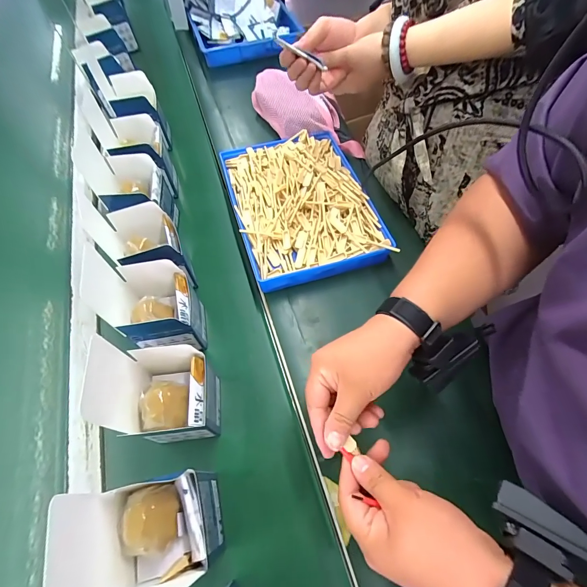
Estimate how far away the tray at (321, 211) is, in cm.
59.8
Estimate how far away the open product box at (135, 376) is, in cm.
38.0
